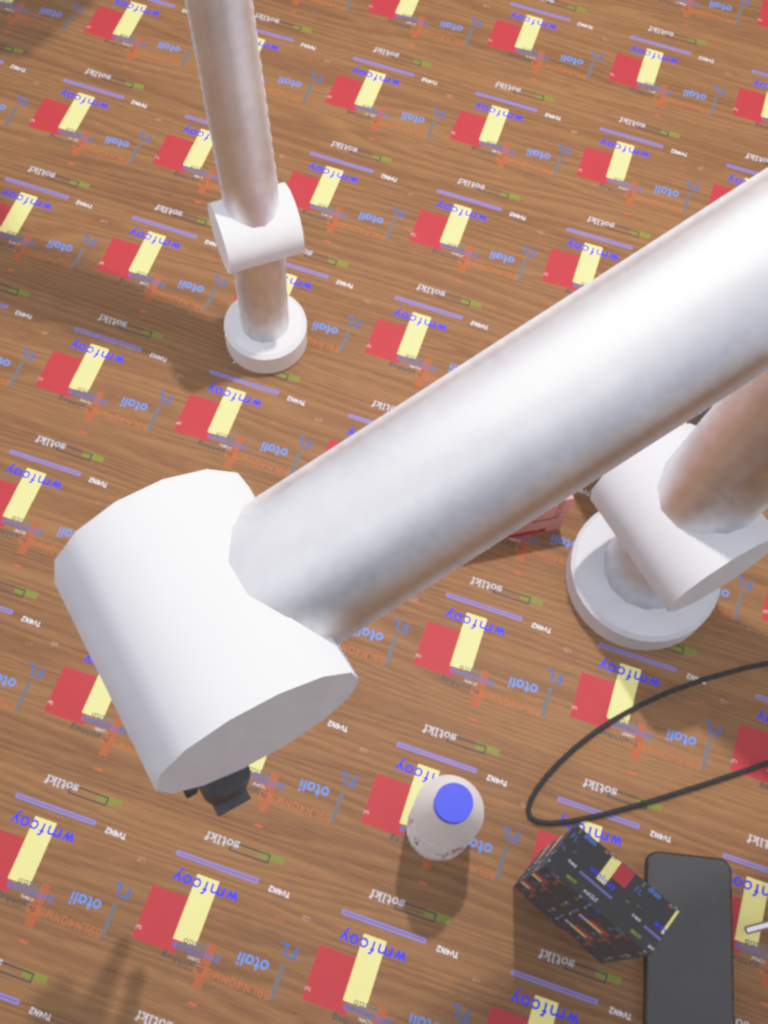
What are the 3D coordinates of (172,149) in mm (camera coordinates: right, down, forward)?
(-238, -408, 1290)

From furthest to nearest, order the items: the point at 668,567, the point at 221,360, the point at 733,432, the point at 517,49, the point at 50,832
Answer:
the point at 517,49, the point at 221,360, the point at 50,832, the point at 668,567, the point at 733,432

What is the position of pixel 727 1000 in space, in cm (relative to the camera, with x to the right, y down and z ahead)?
(28.6, 40.7, 95.4)

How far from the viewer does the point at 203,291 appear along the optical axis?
1217 mm

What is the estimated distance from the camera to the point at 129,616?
1.707 feet

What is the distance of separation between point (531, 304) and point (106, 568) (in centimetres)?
79.5

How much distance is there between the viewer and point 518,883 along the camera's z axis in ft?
3.15

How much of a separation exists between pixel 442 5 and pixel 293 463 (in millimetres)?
642

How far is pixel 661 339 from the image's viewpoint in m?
0.52

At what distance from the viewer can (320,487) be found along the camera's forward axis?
533 millimetres

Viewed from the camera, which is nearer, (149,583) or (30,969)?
(149,583)

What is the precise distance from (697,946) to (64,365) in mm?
813

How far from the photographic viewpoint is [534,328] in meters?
0.54

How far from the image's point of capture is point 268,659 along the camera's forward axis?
509 millimetres

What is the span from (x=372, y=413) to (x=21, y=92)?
1.881 feet

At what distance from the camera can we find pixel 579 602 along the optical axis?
3.517 feet

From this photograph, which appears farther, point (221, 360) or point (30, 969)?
point (221, 360)
